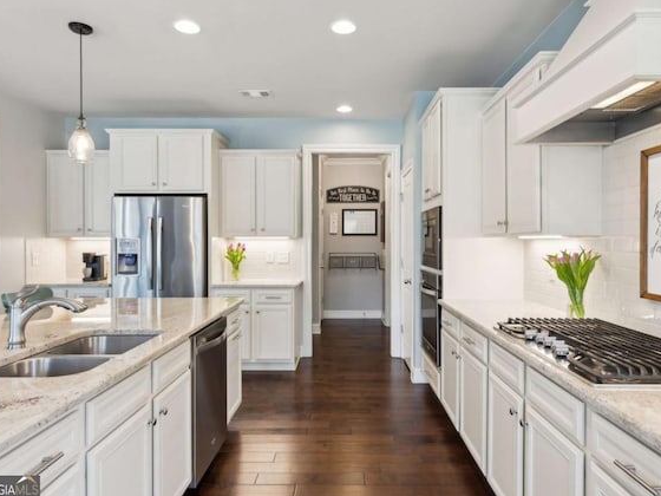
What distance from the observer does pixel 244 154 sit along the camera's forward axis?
15.3 feet

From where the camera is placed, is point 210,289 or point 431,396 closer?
point 431,396

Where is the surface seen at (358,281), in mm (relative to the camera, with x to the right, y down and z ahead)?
(474, 572, 7446)

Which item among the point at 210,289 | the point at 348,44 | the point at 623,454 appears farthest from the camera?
the point at 210,289

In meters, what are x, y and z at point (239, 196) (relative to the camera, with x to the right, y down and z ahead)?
(-0.97, -0.54, 4.67)

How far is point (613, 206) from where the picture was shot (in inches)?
84.1

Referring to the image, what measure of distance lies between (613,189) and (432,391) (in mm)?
2247

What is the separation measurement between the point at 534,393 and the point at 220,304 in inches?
76.4

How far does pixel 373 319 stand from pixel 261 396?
3.84 meters

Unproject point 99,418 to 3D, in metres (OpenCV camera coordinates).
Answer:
(-0.71, 0.52, 1.36)

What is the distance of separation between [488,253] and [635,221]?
130cm

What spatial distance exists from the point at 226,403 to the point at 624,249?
2353 mm

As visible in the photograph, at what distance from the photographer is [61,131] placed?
4.98 meters

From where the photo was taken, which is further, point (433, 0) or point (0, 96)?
point (0, 96)

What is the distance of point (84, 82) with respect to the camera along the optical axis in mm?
3888

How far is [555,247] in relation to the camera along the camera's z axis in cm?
269

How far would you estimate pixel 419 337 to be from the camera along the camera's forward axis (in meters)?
3.99

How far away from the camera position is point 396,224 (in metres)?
4.78

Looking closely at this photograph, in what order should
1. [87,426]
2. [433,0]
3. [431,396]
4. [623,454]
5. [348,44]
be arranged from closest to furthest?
[623,454]
[87,426]
[433,0]
[348,44]
[431,396]

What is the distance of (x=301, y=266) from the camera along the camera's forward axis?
4.97 metres

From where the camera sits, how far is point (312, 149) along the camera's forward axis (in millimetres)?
4896

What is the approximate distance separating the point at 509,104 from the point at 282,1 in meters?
1.47

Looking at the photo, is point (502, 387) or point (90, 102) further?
point (90, 102)
